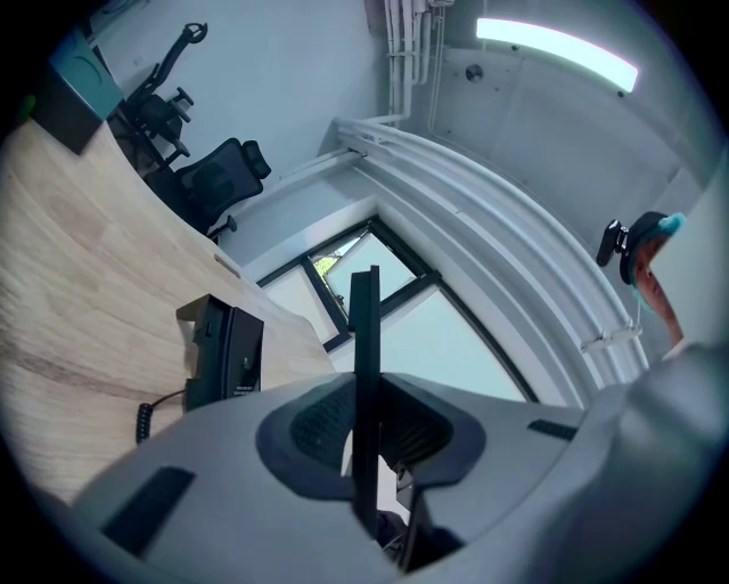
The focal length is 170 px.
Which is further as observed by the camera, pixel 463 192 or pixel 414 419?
pixel 463 192

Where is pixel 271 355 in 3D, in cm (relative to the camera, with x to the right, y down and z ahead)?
(-25.2, 17.5, 41.5)

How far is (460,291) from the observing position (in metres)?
1.23

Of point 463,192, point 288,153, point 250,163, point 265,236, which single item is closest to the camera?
point 463,192

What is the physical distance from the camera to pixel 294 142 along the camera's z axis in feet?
4.98

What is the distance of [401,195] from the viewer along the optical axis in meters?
1.47

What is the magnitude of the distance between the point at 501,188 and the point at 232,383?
4.066 ft

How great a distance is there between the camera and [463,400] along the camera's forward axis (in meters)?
0.07

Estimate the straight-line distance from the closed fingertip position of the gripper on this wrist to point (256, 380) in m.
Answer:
0.23

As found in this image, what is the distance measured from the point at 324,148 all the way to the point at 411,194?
4.396ft

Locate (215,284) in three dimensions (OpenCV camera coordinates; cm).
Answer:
(-35.6, -1.4, 33.5)

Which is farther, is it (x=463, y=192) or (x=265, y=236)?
(x=265, y=236)

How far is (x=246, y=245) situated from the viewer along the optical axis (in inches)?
55.07

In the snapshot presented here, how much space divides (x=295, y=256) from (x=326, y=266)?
1.241ft

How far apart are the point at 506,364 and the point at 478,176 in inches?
51.43

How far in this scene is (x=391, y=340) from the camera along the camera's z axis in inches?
49.49

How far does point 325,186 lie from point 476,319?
6.354 feet

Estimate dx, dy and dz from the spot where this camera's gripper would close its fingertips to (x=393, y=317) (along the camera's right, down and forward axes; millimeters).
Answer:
(211, 159, 1203)

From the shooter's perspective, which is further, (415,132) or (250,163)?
(415,132)

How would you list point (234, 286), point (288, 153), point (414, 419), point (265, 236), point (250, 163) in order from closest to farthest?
1. point (414, 419)
2. point (234, 286)
3. point (250, 163)
4. point (265, 236)
5. point (288, 153)

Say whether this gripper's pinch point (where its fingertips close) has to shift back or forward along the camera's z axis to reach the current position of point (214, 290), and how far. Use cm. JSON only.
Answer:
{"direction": "forward", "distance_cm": 21.1}

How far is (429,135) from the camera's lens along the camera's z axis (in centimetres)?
178.0

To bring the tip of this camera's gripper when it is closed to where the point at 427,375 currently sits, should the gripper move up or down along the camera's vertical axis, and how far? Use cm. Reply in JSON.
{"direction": "down", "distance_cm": 56.1}

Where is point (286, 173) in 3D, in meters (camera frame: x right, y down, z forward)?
(-0.826, -1.222, 1.512)

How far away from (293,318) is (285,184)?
1.50 m

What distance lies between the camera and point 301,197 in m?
1.63

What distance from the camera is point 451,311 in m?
1.28
